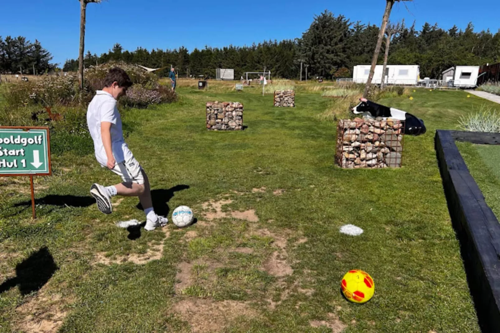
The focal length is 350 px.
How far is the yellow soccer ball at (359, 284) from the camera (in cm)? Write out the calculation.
Opposite edges: (340, 286), (374, 286)
Physical size: about 29.4 cm
Size in the image = 374 - 340 = 34 px
Depth = focal length * physical size / size in the image = 350 * 29.4 / 34 = 302.6 cm
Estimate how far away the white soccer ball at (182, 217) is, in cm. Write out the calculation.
Opposite edges: (171, 217), (193, 217)
Physical size: about 28.9 cm
Size in the image = 193 - 171 = 22 px
Depth = focal length * physical size / size in the image = 350 * 28.9 / 22 = 459.8 cm
